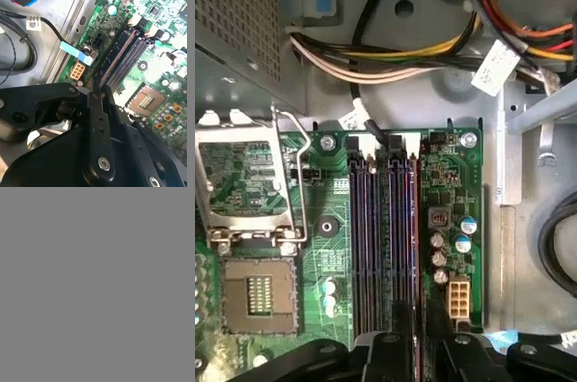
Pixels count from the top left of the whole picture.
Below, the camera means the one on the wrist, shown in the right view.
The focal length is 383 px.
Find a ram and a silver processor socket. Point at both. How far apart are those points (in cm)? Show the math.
Ram: pixel (417, 263), depth ≈ 18.7 cm
Silver processor socket: pixel (256, 296), depth ≈ 20.3 cm
Gap across the image ≈ 8.7 cm
Depth gap = 20.3 - 18.7 = 1.6 cm
Straight-line distance = sqrt(gap across the image^2 + depth gap^2) = sqrt(8.7^2 + 1.6^2) = 8.8 cm
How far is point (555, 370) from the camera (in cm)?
9.5
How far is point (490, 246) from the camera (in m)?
0.207
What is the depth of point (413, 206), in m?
0.183
